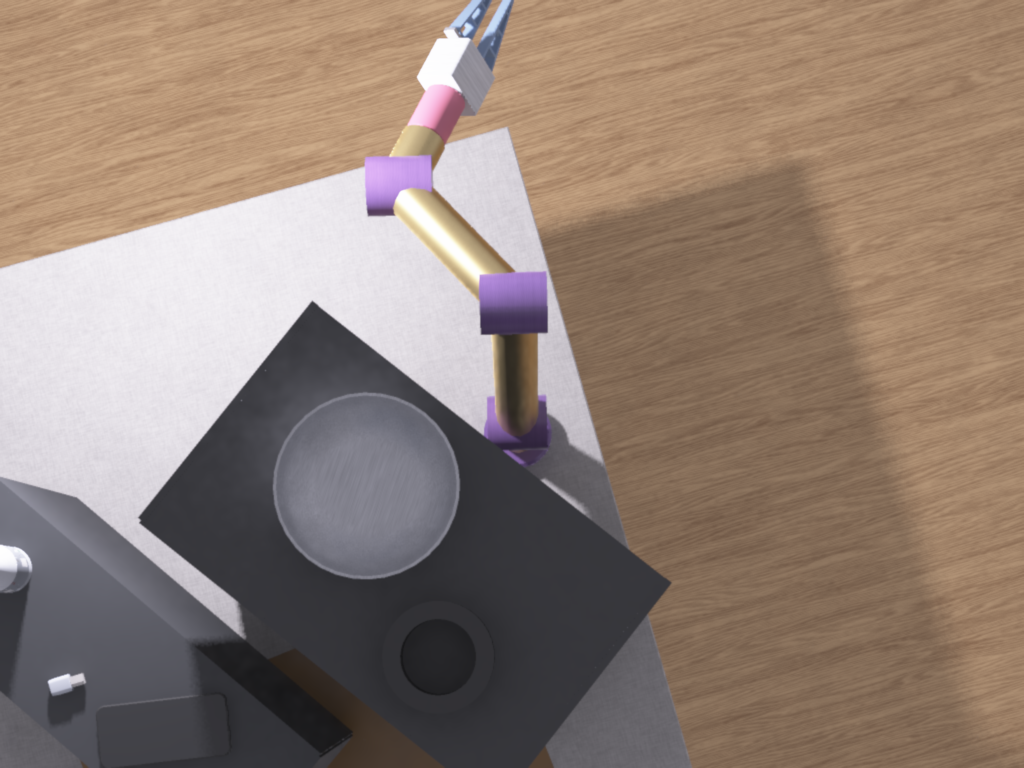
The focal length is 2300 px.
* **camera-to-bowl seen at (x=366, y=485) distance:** 236 cm
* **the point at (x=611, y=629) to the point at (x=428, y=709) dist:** 21 cm
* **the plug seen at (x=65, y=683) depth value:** 255 cm
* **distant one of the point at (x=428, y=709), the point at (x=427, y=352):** the point at (x=427, y=352)
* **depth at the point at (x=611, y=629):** 235 cm
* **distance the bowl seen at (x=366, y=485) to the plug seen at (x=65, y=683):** 46 cm
